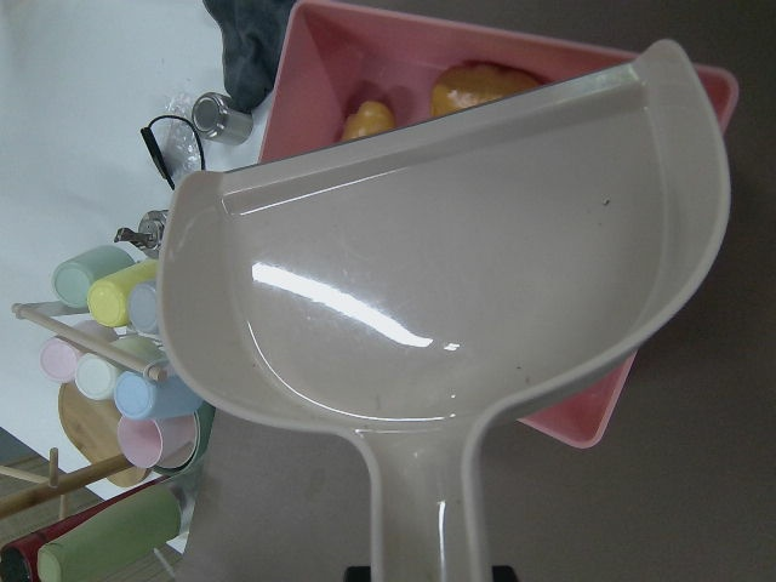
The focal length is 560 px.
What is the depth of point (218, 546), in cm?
61.4
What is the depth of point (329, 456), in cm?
58.0
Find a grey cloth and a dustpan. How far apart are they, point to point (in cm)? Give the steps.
Grey cloth: pixel (251, 24), depth ≈ 64.5 cm
Dustpan: pixel (397, 291), depth ≈ 24.2 cm
Gap across the image ≈ 34.7 cm
Depth gap = 64.5 − 24.2 = 40.3 cm
Distance = √(gap across the image² + depth gap²) = √(34.7² + 40.3²) = 53.2 cm
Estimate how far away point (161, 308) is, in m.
0.225
